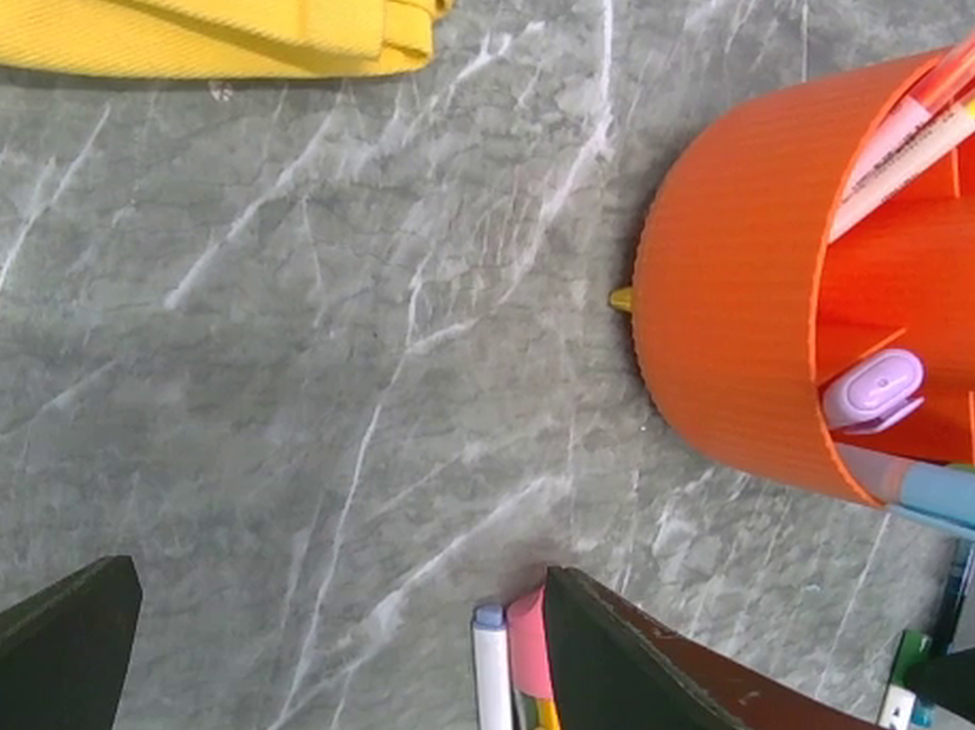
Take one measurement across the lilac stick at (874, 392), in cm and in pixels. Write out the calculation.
True span ≈ 2.0 cm
Edge pixels: (858, 364), (893, 425)
Span in the image = √((893 - 858)² + (425 - 364)²) = 70 px
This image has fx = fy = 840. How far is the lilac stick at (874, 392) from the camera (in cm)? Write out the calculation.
Distance = focal length · true span / span in the image = 840 · 2.0 / 70 = 24.0 cm
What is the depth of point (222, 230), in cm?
25.5
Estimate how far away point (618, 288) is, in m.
0.325
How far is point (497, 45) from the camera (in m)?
0.286
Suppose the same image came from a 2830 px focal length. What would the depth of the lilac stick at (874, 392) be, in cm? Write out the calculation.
Distance = focal length · true span / span in the image = 2830 · 2.0 / 70 = 80.9 cm
